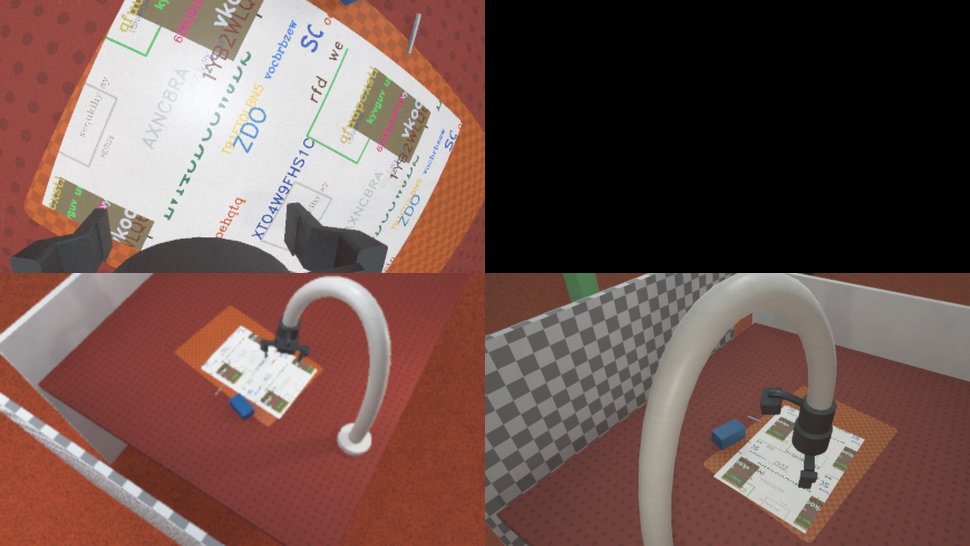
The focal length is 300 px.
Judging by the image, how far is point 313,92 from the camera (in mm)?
202

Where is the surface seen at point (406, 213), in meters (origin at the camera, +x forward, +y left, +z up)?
(0.241, -0.149, -0.069)

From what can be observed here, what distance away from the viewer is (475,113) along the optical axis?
0.795 feet

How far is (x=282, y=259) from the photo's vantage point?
22.3 centimetres

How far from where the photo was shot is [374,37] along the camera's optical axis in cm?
20.5

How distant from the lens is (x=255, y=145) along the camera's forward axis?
7.92 inches

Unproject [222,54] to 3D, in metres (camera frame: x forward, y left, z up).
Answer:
(0.186, 0.012, 0.052)

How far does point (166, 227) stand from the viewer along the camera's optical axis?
200 mm

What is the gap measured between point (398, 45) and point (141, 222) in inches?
9.20

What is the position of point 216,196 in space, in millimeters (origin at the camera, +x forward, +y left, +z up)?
(203, 17, -41)

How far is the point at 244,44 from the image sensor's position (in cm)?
18.8

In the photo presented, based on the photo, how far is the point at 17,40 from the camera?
0.157 metres

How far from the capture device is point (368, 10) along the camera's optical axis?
200 millimetres
